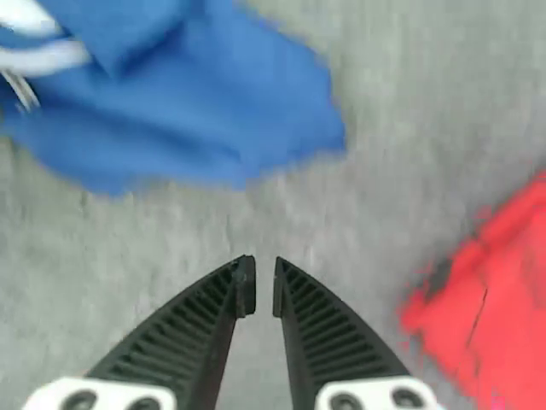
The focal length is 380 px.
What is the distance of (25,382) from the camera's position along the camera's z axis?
228 millimetres

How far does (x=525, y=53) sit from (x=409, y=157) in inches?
3.58

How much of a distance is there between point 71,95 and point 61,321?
130 mm

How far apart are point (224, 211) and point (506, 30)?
0.195 meters

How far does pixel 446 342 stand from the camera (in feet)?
0.769

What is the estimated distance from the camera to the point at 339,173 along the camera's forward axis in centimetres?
22.9

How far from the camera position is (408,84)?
0.224 m

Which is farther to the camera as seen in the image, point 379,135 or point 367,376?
point 379,135

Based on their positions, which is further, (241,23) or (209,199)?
(209,199)

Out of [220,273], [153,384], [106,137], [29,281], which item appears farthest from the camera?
[29,281]

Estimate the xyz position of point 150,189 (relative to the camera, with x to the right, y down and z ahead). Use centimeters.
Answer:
(-7.4, -0.9, 21.8)

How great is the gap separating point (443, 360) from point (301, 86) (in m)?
0.184

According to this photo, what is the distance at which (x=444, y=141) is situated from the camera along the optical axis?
9.15 inches

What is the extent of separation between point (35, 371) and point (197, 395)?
0.676ft

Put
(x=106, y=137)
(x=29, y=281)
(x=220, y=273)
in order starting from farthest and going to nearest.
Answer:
(x=29, y=281) > (x=106, y=137) > (x=220, y=273)

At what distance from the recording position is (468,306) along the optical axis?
233 mm

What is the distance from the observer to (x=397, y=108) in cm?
22.6

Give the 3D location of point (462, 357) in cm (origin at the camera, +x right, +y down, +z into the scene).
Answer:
(11.2, 9.4, 23.8)

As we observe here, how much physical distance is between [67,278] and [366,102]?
20.0 cm

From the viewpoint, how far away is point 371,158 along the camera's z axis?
0.230m

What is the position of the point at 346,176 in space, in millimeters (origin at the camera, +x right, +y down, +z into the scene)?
(39, -17, 230)

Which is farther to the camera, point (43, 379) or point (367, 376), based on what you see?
point (43, 379)

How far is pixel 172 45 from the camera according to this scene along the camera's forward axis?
18.5 centimetres
